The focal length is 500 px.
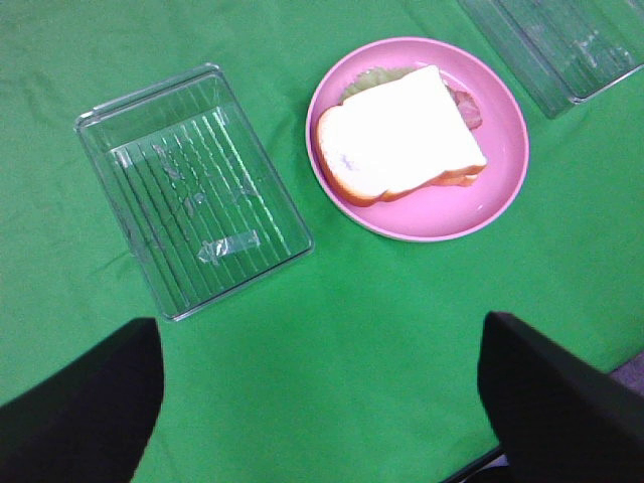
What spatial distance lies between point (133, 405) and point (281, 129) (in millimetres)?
404

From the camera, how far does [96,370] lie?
0.090 meters

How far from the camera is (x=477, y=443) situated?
42.1 cm

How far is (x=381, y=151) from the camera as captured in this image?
1.412 feet

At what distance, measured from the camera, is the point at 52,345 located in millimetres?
413

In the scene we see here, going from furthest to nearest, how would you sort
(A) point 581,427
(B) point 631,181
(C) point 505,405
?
(B) point 631,181
(C) point 505,405
(A) point 581,427

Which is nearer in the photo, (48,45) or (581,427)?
(581,427)

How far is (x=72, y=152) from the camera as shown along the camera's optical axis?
1.514 feet

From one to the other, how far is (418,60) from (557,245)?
226mm

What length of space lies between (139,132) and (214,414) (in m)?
0.261

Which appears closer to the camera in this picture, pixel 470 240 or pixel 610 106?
pixel 470 240

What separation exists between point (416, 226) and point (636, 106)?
0.287 m

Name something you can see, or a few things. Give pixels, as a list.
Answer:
- small clear strip [229,247]

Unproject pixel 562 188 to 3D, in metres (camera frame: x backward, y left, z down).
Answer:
(-0.496, -0.241, -0.030)

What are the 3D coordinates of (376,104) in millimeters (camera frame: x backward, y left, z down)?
(-442, -51, -103)

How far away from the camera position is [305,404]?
16.41 inches

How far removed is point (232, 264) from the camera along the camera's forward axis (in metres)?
0.444

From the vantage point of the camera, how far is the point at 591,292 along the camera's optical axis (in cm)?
46.8
